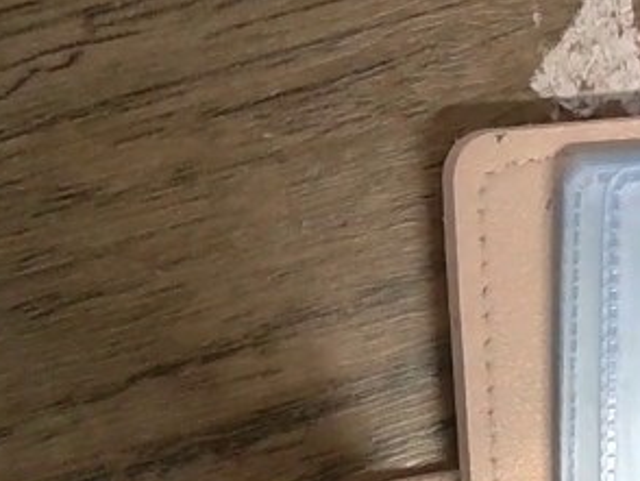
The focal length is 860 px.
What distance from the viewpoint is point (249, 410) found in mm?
98

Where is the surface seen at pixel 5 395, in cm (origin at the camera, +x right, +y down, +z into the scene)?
(-3.3, 1.7, 9.2)

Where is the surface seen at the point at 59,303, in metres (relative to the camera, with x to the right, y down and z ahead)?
(-0.027, 0.007, 0.092)

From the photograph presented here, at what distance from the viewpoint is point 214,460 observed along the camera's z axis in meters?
0.098

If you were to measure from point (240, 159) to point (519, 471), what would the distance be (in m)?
0.050

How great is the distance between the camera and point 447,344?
101 mm

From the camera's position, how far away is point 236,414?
0.097m

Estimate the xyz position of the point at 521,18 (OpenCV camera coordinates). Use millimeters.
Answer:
(22, -25, 95)

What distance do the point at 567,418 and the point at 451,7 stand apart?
1.95 inches

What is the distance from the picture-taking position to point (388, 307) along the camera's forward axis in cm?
9.8

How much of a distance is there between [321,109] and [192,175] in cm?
1.5

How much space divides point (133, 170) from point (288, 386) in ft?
0.097

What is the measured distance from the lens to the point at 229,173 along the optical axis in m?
0.092

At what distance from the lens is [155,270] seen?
0.093 m

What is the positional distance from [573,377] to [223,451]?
42 millimetres

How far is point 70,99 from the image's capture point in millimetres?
88

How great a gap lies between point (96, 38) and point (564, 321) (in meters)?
0.059

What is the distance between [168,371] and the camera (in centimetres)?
9.5
